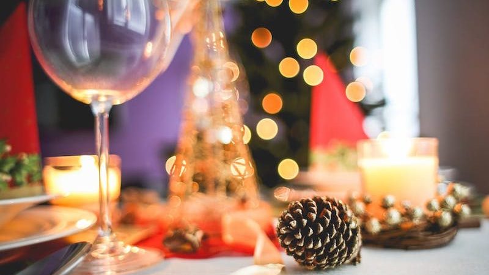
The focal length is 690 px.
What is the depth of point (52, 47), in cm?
49.3
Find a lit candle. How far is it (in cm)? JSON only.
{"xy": [399, 168], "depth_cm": 60.0}
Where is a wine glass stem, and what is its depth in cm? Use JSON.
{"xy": [102, 164], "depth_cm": 52.7}
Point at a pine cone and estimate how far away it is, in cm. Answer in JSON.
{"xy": [319, 233], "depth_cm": 48.6}
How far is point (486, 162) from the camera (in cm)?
89.1
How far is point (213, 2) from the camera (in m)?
0.67
